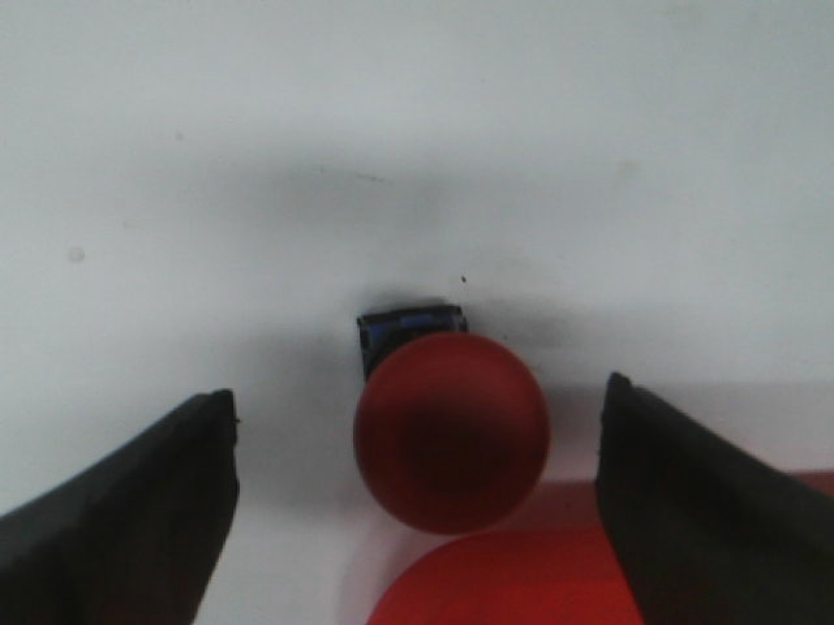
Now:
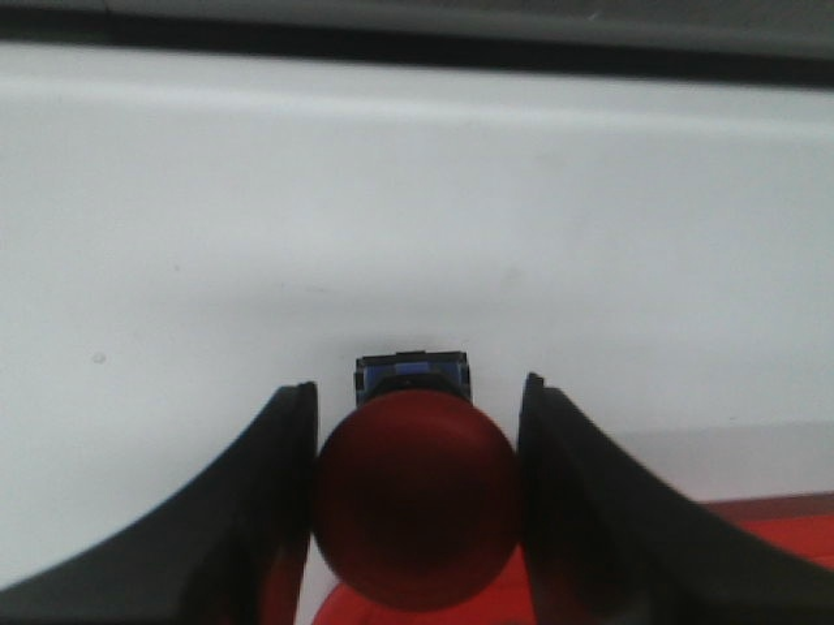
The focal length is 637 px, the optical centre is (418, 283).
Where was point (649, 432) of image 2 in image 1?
[792, 381]
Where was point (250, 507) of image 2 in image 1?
on the gripper
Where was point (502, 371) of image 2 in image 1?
[615, 295]
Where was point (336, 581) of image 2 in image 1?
[397, 541]
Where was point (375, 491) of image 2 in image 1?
moved
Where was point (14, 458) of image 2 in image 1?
out of view
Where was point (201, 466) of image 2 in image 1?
hidden
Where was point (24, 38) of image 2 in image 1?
out of view
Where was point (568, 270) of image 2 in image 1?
[713, 167]
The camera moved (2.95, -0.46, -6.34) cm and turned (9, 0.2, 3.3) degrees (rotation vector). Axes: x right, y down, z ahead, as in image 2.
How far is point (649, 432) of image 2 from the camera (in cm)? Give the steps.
Match in image 1: (792, 381)
Lens distortion: small
Without the rotation = (792, 381) rotated by (-9, -0.2, -3.3) degrees = (810, 464)
Shift in x = 810 - 649 = 161 px
Pixels from centre = 810 - 418 = 392 px
Depth = (focal length * move right - pixels from centre * move ahead) / shift = (637 * 2.95 - 392 * (-6.34)) / 161 = (1879.15 - (-2485.28)) / 161 = 4364.43 / 161 = 27.1 cm
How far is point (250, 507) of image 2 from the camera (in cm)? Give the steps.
Match in image 1: it moves with the camera, so can't triangulate
Estimated depth ~ 7.9 cm
